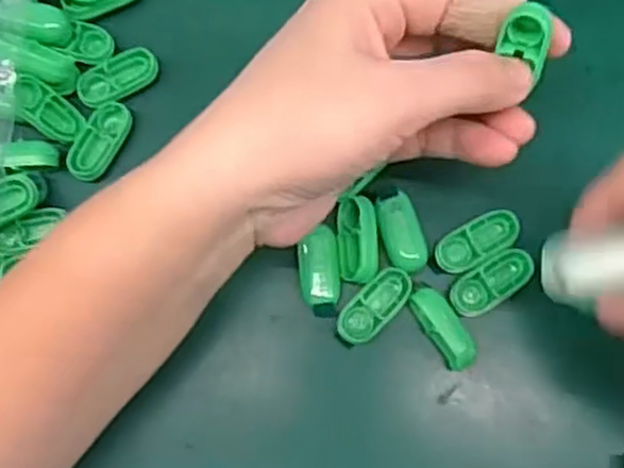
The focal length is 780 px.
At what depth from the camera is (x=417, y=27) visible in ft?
0.85

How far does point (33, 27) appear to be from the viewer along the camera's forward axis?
305 millimetres

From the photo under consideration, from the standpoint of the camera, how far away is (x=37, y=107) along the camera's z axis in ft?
1.00

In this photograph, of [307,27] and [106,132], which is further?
[106,132]

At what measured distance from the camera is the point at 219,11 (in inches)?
13.23

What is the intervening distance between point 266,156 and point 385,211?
92mm

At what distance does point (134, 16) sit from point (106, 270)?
0.15 m

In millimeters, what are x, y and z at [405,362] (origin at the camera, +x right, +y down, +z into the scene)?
(43, 60, 366)

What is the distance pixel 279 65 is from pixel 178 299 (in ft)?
0.26

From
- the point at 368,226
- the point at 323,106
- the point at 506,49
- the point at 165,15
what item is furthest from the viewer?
the point at 165,15

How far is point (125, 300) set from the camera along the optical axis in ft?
0.75

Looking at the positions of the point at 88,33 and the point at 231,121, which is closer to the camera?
the point at 231,121

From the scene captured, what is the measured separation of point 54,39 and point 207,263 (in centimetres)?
13.4

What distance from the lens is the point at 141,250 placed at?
22.5 cm

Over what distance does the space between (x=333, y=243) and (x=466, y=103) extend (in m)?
0.09

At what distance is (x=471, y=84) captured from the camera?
9.26 inches

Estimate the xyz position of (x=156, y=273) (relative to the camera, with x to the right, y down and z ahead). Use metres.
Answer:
(-0.046, 0.012, 0.229)

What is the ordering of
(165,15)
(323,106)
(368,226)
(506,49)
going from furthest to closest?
(165,15), (368,226), (506,49), (323,106)

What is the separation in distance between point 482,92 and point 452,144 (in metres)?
0.03

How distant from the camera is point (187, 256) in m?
0.23

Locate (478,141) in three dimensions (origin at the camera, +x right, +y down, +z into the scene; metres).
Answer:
(0.056, -0.031, 0.263)

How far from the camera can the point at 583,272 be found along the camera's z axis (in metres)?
0.26

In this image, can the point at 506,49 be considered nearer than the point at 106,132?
Yes
